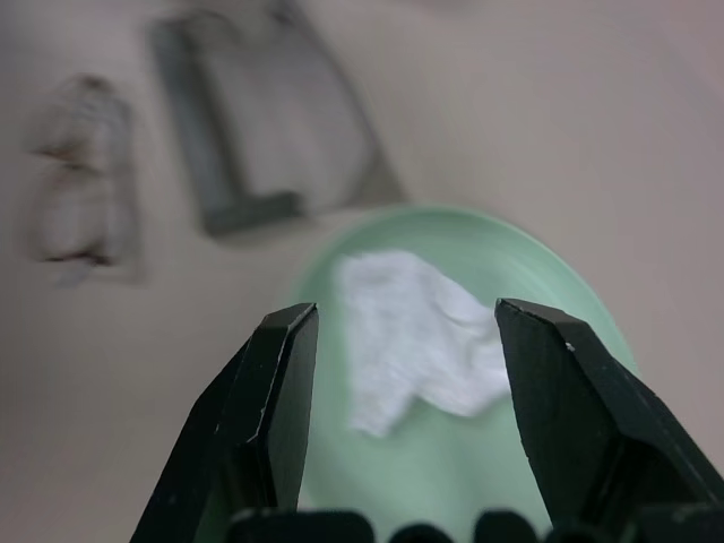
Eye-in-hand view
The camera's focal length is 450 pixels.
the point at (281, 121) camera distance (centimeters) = 26.6
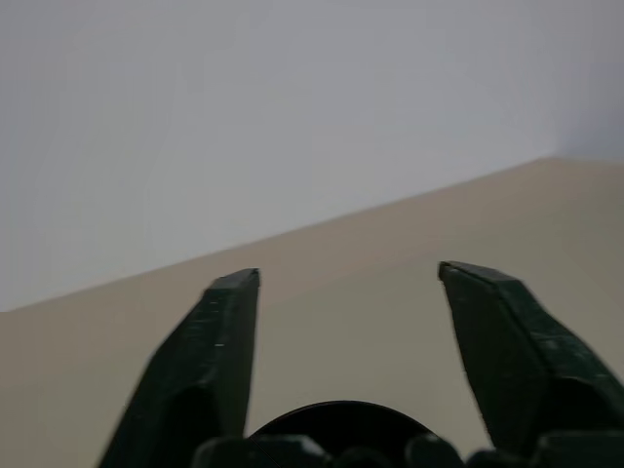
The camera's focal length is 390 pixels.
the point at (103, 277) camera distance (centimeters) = 50.3
